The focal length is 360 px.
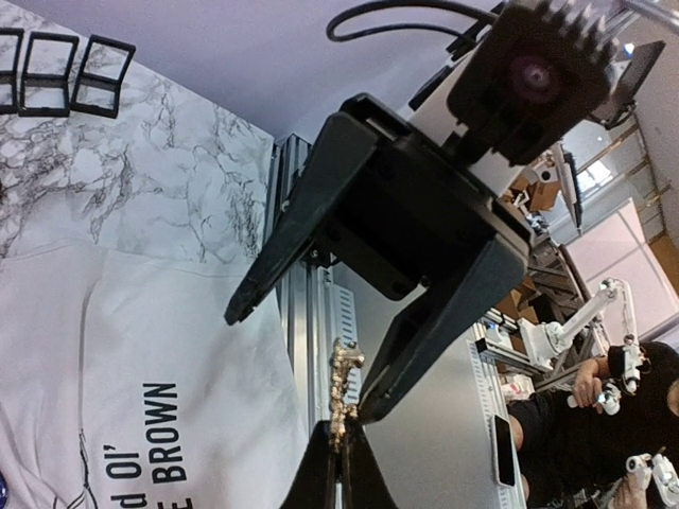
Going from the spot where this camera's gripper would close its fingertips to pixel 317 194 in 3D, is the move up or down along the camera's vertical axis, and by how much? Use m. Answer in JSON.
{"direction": "up", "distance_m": 0.071}

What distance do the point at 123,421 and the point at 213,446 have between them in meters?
0.08

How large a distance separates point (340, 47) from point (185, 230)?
0.41m

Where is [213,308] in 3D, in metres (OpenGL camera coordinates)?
(-0.129, -0.061, -0.362)

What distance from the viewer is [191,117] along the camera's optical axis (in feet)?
1.67

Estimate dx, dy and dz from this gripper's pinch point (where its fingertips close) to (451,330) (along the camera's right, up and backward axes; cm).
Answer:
(3.8, 2.6, -2.2)

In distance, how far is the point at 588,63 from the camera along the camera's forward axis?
0.229ft

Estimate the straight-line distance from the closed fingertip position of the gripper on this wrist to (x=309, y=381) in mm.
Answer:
338

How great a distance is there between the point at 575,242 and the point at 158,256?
11.630 ft

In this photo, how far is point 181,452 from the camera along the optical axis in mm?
257

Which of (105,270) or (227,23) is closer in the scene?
(105,270)

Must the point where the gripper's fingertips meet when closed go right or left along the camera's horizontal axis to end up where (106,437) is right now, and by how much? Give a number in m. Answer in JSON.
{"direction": "left", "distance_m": 0.182}

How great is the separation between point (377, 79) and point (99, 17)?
53.5cm

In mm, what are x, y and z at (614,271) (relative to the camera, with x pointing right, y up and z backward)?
(2417, -194, -2506)

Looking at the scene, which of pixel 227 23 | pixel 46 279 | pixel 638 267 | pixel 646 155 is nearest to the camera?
pixel 46 279

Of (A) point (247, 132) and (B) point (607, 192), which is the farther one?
(B) point (607, 192)

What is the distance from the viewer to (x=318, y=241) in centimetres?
17.3

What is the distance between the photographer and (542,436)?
779 mm

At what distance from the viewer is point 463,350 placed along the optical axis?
2.259 feet

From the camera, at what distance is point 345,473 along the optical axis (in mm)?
67

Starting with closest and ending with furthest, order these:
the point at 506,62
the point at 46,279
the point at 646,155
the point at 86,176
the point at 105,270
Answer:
the point at 506,62 → the point at 46,279 → the point at 105,270 → the point at 86,176 → the point at 646,155

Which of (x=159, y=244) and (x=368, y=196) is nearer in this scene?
(x=368, y=196)

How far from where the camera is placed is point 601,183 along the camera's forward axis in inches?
151.95

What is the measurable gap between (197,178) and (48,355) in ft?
0.98

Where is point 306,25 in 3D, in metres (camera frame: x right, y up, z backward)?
(-0.051, 0.377, -0.529)

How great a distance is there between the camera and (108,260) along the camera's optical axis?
0.30m

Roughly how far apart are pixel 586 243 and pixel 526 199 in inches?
54.40
